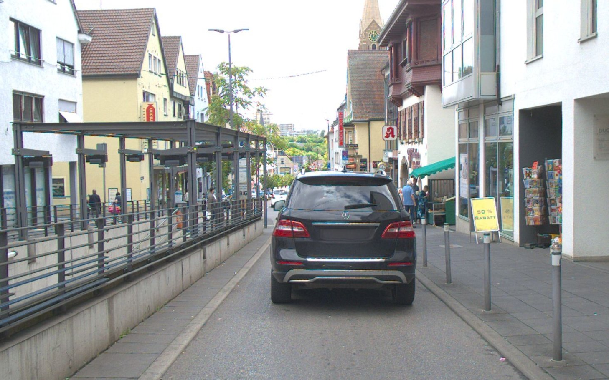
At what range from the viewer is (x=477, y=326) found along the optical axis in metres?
7.47

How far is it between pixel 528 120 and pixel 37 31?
2184cm

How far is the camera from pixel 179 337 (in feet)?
22.9

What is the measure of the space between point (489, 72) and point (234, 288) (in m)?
9.93

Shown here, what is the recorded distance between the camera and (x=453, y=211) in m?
25.9

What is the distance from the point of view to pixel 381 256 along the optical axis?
809 centimetres

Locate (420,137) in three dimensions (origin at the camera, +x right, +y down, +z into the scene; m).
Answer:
(5.29, -2.29, 30.46)

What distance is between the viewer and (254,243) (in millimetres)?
18701

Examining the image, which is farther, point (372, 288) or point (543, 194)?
point (543, 194)

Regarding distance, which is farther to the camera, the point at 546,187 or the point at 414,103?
the point at 414,103

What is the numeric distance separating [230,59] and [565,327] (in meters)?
24.3

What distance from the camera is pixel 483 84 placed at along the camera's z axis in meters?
17.2

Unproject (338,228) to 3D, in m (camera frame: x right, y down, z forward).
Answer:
(0.41, 0.45, 8.15)

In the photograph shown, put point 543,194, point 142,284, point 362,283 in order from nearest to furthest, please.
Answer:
point 142,284, point 362,283, point 543,194

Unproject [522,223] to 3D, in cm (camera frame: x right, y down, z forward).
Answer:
(515, 76, 1578)

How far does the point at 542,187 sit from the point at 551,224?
1020mm

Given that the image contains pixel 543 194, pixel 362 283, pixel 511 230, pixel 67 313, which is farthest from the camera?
pixel 511 230

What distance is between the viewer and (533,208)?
50.1 ft

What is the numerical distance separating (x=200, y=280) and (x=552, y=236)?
27.9 feet

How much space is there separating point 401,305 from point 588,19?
669 centimetres

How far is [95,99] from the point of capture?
45.2m

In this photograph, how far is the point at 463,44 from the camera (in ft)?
60.5

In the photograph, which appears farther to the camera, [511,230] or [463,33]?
[463,33]
